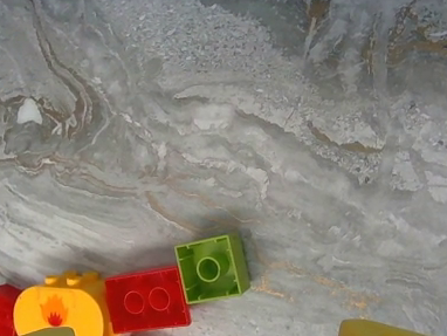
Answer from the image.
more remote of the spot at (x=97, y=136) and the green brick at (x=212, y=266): spot at (x=97, y=136)
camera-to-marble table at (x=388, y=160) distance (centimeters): 24
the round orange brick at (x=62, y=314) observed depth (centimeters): 26
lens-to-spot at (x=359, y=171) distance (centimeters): 24
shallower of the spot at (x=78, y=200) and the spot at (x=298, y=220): spot at (x=298, y=220)
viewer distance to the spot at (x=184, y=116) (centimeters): 27
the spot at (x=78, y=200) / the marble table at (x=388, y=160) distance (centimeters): 19
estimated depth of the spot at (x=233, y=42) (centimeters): 26
